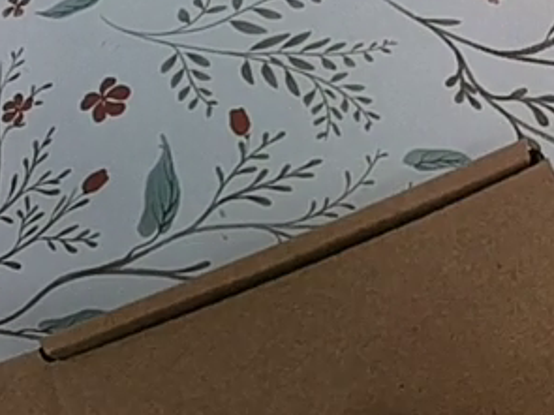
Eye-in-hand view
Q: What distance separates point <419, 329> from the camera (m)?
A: 0.105 m
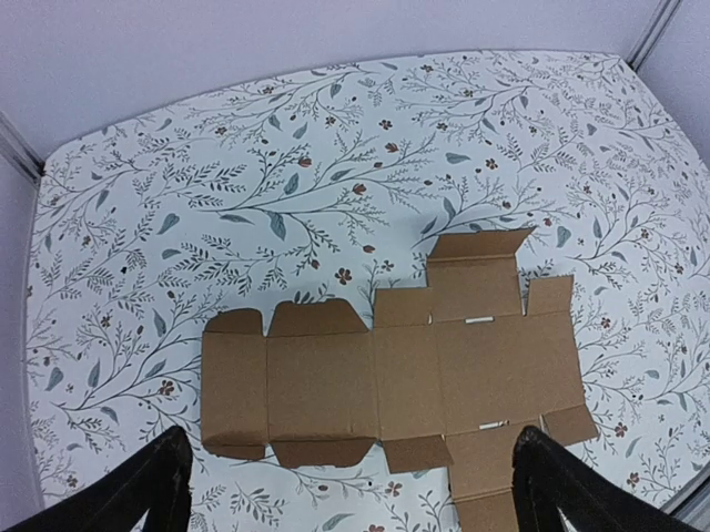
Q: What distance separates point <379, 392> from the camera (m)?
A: 0.328 m
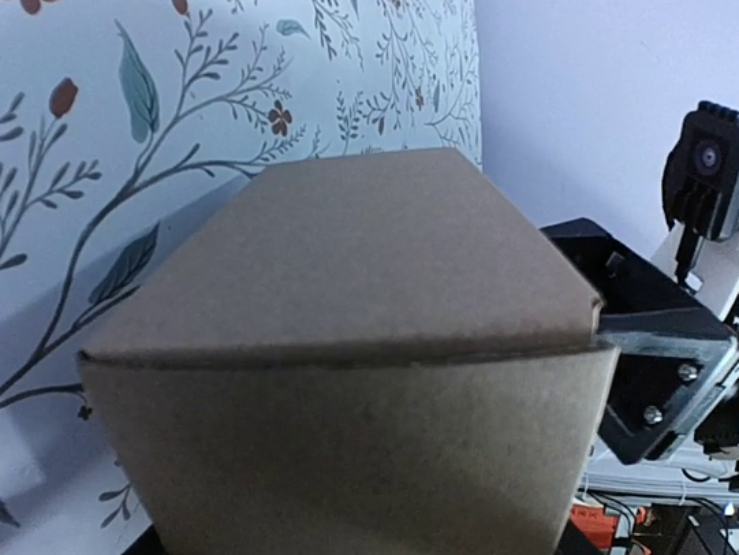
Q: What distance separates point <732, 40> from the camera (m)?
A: 0.430 m
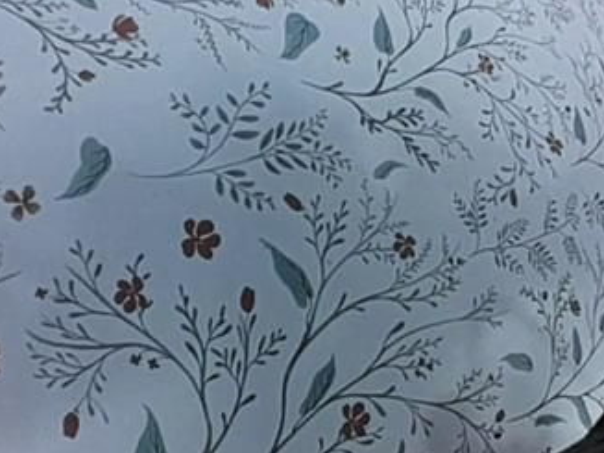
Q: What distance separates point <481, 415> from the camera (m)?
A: 0.290 m
